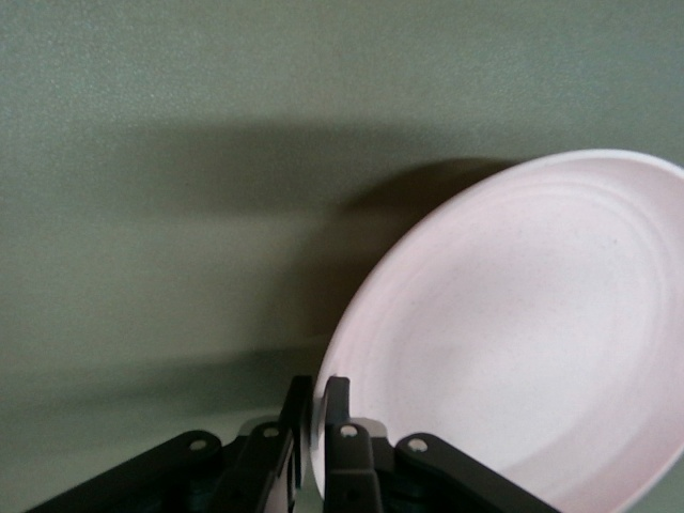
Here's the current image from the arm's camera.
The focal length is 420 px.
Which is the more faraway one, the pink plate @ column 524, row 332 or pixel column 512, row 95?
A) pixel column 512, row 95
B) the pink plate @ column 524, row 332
B) the pink plate @ column 524, row 332

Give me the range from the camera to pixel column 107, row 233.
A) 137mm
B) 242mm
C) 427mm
A) 137mm

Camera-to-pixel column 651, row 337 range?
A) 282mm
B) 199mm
B) 199mm

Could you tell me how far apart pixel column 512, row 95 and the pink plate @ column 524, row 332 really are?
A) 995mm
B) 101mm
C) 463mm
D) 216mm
B) 101mm

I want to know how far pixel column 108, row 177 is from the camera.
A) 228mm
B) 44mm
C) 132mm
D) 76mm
C) 132mm

